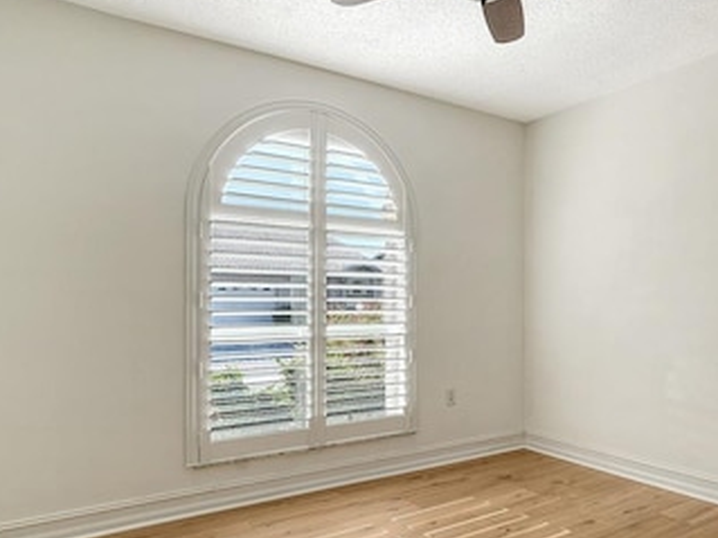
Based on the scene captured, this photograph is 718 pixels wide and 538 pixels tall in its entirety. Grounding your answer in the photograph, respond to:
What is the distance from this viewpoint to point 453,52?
3399 millimetres

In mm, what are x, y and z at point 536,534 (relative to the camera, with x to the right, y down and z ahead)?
(881, 1309, 2722)

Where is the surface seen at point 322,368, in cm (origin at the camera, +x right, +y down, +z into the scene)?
(-17, 60, 364)

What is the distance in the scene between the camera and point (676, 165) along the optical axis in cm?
332

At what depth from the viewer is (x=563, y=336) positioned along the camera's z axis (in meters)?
4.12

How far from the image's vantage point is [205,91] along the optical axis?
11.5 ft

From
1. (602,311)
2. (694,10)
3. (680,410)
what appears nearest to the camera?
(694,10)

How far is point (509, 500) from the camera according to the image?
10.5 feet

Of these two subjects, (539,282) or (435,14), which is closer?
(435,14)

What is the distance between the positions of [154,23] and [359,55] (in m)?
1.04

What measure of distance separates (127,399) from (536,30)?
2815 millimetres

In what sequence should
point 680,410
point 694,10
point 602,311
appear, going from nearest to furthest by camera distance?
point 694,10 → point 680,410 → point 602,311

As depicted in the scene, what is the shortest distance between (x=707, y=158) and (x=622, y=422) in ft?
5.76

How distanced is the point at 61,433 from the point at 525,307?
303 centimetres

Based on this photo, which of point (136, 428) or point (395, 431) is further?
point (395, 431)

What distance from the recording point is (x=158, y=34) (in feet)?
11.3

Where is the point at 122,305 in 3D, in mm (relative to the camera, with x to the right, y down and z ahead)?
(-1116, 190, 3268)

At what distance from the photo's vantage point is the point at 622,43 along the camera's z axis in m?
3.08

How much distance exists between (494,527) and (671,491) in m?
1.21

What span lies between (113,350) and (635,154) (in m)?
3.22

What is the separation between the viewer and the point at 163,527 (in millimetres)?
3206

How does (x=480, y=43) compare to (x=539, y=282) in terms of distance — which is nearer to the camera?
(x=480, y=43)

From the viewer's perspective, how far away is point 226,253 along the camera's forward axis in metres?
3.46
